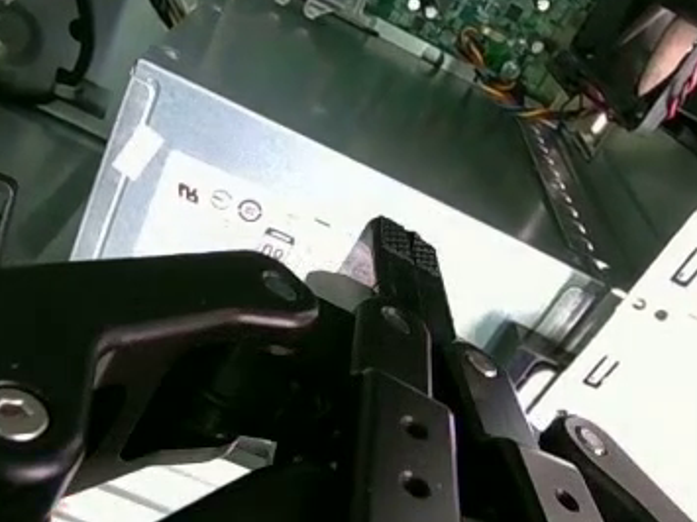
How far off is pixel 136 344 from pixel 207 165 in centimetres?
12.2

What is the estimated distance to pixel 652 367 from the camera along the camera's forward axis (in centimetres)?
42.0

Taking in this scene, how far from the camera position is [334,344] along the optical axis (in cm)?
11.9

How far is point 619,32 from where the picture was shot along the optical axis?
0.830 ft

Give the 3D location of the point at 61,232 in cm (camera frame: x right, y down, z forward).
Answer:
(-10.5, -1.0, 28.7)

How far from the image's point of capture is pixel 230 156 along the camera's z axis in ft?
0.674

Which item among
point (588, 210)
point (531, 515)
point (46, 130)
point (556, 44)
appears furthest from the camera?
point (46, 130)

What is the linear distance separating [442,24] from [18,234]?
0.182m

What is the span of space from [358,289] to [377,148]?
0.291 ft

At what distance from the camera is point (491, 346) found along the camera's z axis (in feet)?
0.746

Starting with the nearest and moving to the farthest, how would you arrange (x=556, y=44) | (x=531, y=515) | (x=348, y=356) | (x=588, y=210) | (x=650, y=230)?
1. (x=531, y=515)
2. (x=348, y=356)
3. (x=650, y=230)
4. (x=588, y=210)
5. (x=556, y=44)

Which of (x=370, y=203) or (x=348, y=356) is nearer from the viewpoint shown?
(x=348, y=356)

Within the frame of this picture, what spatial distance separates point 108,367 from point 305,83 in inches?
6.41

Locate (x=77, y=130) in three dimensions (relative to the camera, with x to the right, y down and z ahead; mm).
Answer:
(-124, -59, 360)

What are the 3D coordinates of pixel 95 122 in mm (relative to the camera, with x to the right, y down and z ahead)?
(-115, -63, 358)

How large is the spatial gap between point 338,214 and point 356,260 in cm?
5.6

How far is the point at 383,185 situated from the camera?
207 millimetres

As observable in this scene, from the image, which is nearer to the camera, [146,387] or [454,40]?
[146,387]

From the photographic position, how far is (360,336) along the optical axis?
114 mm

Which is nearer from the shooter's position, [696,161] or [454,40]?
[696,161]

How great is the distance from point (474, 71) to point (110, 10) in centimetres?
15.6

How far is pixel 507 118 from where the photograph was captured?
0.318 meters

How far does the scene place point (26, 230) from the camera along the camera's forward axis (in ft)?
0.907
